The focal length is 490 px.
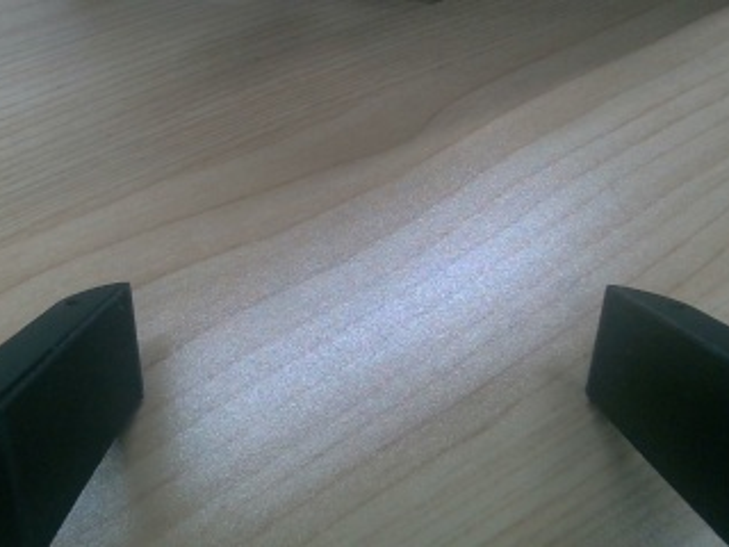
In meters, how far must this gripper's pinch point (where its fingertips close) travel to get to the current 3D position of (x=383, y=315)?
0.035

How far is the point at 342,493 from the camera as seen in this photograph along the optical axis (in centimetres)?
12.2

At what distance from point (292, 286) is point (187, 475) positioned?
2.35 inches

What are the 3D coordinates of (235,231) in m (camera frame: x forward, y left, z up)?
(0.158, 0.042, 0.014)

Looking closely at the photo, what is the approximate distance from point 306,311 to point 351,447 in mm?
41

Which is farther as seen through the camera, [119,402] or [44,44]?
[44,44]

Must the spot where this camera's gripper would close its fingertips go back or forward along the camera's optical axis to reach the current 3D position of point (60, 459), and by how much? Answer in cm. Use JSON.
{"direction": "back", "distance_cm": 4.4}

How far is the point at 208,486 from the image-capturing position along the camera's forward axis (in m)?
0.121

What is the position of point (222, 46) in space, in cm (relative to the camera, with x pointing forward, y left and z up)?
(20.1, 6.0, 9.5)

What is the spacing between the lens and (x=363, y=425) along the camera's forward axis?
0.429ft

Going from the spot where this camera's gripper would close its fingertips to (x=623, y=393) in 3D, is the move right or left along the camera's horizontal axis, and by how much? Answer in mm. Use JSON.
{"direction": "right", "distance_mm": 48}

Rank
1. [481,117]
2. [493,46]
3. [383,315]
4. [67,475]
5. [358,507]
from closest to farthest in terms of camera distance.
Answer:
[67,475], [358,507], [383,315], [481,117], [493,46]

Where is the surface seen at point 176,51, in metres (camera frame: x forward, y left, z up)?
(0.198, 0.078, 0.092)

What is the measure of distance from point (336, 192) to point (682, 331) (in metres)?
0.110

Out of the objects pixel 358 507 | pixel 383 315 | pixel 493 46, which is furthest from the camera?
pixel 493 46

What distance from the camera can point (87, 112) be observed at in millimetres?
179

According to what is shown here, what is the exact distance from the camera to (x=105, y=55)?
195 mm

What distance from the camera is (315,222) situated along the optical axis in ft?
0.531

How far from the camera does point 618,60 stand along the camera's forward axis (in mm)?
209

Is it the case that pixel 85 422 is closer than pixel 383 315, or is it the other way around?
pixel 85 422

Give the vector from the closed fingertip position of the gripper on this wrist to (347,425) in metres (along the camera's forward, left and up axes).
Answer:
(0.018, 0.005, -0.033)

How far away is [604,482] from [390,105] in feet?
0.460

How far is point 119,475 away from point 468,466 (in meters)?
0.083

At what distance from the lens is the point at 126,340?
89mm

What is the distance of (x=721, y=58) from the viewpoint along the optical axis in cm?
21.3

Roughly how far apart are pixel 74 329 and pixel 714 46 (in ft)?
0.846

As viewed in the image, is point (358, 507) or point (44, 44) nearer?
point (358, 507)
